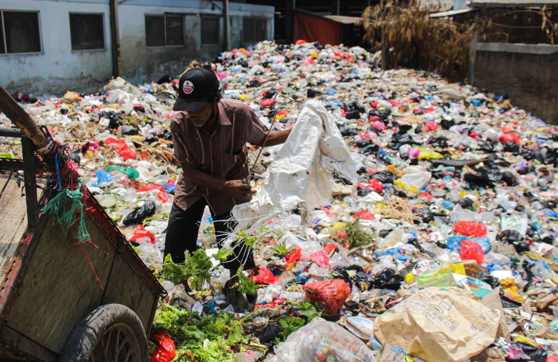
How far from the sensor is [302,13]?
59.6ft

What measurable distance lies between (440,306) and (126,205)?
319 cm

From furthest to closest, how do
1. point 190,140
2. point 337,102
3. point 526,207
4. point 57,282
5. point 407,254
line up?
point 337,102, point 526,207, point 407,254, point 190,140, point 57,282

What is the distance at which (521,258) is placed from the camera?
13.5 ft

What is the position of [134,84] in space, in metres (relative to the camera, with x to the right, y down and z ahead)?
(-3.75, -2.50, 11.20)

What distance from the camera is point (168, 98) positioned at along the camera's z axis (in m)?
9.51

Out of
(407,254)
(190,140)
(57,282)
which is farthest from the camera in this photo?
(407,254)

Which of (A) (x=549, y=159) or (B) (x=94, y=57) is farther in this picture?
(B) (x=94, y=57)

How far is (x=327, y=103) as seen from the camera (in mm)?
8711

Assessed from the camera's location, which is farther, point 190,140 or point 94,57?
point 94,57

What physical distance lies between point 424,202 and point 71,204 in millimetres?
4468

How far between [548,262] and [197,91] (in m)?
3.64

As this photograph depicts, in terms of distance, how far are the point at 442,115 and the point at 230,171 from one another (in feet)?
21.3

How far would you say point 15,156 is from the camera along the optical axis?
16.8 feet

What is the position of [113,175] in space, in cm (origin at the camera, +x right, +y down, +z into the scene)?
(-192, -6, 503)

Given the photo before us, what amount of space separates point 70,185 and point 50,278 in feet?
1.09

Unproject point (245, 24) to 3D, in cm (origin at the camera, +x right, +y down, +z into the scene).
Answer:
(-121, -558, 1545)

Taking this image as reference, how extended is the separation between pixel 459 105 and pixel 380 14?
4.50m

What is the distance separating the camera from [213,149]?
260 centimetres

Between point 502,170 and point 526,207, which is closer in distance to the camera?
point 526,207

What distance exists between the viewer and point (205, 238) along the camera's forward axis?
3768mm

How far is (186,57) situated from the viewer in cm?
1295

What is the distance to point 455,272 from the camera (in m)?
3.56
